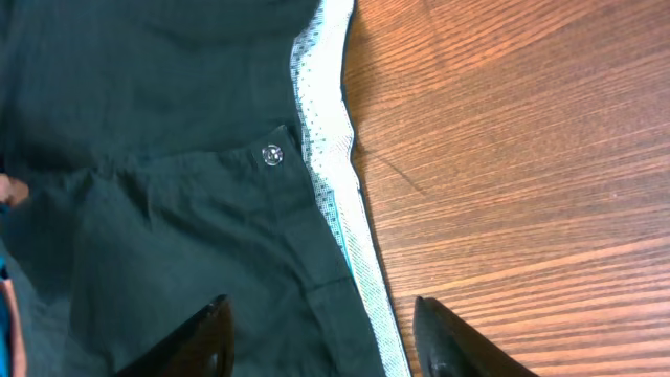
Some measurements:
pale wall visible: No.
